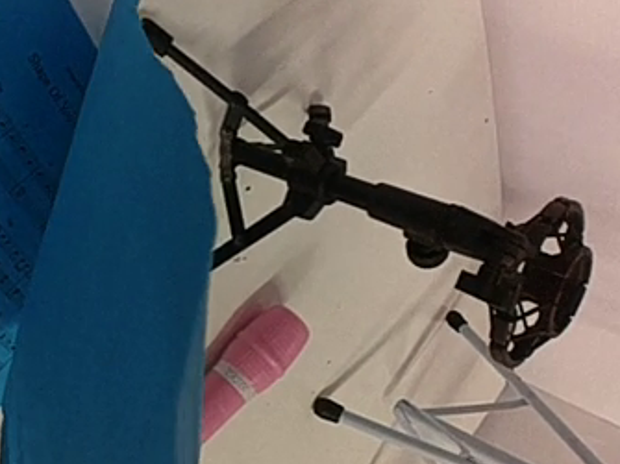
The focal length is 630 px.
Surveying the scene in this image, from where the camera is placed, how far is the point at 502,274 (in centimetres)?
27.8

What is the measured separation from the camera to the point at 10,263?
30.1cm

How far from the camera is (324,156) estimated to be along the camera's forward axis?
0.34 meters

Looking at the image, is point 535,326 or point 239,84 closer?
point 535,326

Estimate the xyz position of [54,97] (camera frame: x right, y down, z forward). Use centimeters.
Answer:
(-12.6, -6.7, 29.1)

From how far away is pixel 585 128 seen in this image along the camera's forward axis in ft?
2.16

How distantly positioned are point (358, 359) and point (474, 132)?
27.3 centimetres

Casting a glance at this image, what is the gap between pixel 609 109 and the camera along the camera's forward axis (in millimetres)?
620

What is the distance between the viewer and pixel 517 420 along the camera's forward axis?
109.9 centimetres

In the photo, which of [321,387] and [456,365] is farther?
[456,365]

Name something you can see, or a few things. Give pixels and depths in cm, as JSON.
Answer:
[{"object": "mic stand", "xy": [361, 195], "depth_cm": 31.8}]

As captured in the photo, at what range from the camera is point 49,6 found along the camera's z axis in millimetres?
272

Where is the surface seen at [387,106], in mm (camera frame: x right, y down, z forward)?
(67, -105, 525)

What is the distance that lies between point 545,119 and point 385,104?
0.27m

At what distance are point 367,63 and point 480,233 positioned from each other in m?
0.25

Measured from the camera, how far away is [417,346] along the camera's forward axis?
29.06 inches

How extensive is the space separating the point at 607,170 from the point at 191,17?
1.759 feet

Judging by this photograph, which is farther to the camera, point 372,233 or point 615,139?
point 615,139
